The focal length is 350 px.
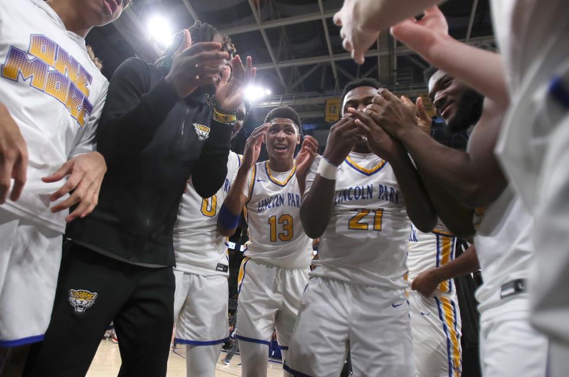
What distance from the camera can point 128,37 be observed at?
7.69m

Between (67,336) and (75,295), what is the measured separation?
0.14m

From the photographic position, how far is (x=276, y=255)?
3.13 meters

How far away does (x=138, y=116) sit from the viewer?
1409mm

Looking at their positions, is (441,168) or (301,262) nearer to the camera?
(441,168)

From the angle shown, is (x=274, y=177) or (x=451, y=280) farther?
(x=274, y=177)

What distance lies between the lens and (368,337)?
1873mm

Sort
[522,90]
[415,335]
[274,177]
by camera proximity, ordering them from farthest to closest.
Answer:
1. [274,177]
2. [415,335]
3. [522,90]

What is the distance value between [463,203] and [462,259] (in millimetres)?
1053

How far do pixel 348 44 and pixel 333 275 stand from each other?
1.40m

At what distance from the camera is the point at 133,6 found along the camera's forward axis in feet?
24.2

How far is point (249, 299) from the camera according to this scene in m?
3.01

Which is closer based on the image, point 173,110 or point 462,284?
point 173,110

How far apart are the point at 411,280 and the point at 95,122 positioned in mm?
2782

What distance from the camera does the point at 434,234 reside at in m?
3.12

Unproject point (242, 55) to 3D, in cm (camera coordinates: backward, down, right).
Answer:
(-983, -375, -120)

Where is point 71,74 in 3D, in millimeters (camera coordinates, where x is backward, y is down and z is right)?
(-1462, -476, -894)

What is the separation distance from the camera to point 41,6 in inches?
57.6

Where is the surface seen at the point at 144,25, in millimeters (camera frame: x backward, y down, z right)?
(-7754, -3622, -3107)

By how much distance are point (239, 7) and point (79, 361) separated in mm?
8436

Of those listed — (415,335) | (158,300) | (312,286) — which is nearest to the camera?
(158,300)

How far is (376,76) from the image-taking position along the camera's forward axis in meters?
10.2

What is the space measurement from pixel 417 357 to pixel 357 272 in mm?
1229
